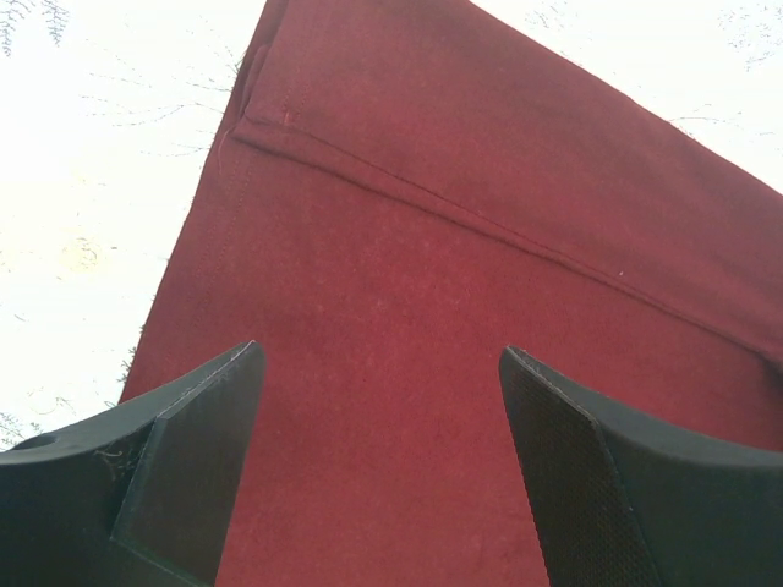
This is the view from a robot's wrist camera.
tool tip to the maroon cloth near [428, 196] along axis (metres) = 0.12
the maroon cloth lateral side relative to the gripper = right
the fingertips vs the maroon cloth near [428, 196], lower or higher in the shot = lower
